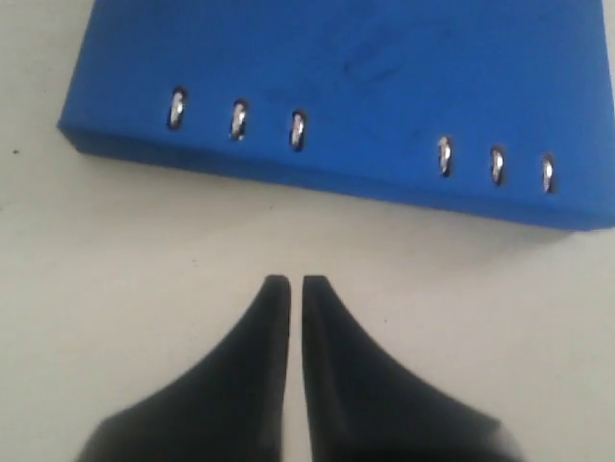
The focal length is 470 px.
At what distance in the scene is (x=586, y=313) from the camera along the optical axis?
0.569ft

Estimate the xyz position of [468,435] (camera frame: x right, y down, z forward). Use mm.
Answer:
(18, 26, 54)

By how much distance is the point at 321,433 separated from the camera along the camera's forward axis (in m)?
0.071

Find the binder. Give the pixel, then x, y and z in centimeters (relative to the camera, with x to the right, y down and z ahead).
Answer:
(384, 87), at (2.7, -4.2, 16.3)

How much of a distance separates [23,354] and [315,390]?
107 millimetres

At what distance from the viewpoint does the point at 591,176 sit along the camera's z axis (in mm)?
168

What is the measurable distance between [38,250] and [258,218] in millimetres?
70

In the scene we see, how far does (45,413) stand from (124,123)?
89mm

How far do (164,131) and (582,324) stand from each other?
16.0 cm

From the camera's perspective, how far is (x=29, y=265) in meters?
0.150

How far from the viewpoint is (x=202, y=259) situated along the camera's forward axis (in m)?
0.158

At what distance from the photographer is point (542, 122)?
0.559 ft

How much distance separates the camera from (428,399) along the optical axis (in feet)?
0.216

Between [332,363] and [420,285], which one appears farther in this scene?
[420,285]

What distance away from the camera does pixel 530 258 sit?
175 mm

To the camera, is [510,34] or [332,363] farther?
[510,34]

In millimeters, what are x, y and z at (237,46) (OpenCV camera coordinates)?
(-23, -54, 158)
